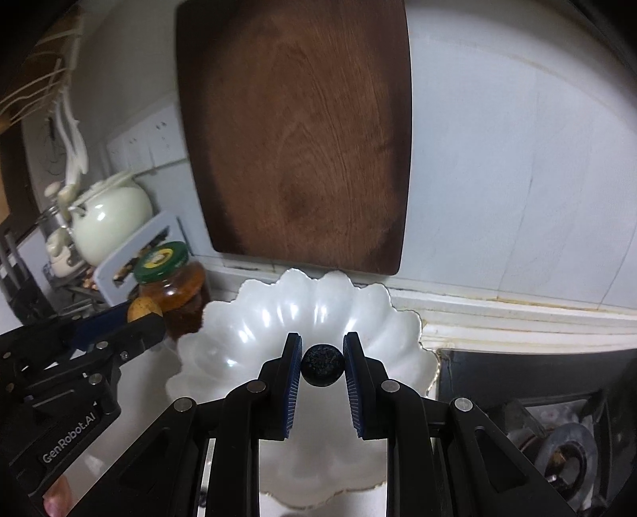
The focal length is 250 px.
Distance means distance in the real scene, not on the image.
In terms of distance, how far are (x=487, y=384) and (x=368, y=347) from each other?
169 mm

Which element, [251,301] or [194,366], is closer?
[194,366]

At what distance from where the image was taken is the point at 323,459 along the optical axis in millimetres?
196

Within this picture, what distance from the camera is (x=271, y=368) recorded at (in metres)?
0.09

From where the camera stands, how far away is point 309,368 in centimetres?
11.3

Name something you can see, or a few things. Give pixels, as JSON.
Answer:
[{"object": "stove burner", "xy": [565, 457]}]

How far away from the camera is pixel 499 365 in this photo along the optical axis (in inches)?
9.80

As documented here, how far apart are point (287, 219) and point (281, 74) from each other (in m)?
0.16

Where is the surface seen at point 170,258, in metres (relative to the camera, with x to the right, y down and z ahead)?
(-0.183, -0.018, 0.257)

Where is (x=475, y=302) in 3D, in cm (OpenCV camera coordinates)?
(21.4, 4.1, 29.4)

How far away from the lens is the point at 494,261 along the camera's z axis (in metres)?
0.26

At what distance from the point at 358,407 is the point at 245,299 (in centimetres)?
27.1

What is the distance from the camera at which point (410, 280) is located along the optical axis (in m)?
0.32

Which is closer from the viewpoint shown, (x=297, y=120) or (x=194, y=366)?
(x=297, y=120)

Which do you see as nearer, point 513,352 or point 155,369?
point 513,352

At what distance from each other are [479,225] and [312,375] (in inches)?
9.81

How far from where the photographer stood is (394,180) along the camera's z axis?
0.696 feet

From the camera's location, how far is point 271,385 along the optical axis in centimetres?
8.4
